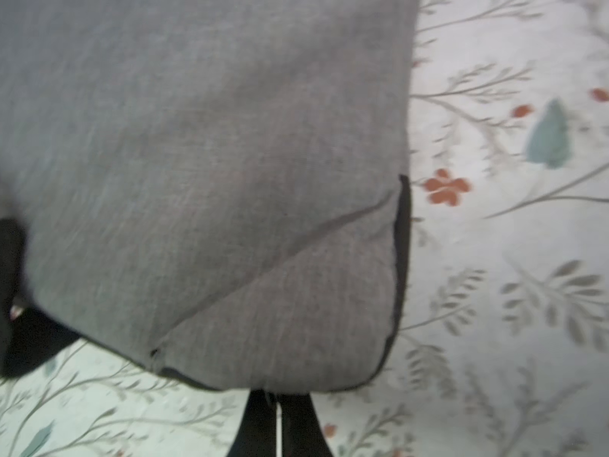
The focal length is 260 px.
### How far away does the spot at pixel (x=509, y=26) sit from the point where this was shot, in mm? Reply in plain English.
In this image, the depth of the spot at pixel (x=509, y=26) is roughly 142 mm.

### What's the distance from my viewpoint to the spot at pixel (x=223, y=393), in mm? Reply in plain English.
From where the picture was taken, the spot at pixel (x=223, y=393) is about 128 mm away.

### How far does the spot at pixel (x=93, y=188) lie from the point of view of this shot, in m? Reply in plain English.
The spot at pixel (x=93, y=188) sits 0.109 m from the camera.

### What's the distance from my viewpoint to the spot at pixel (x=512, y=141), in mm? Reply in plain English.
In camera coordinates, the spot at pixel (x=512, y=141) has a depth of 131 mm.

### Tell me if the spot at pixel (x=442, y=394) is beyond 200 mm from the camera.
nope

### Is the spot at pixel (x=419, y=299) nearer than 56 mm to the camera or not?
nope

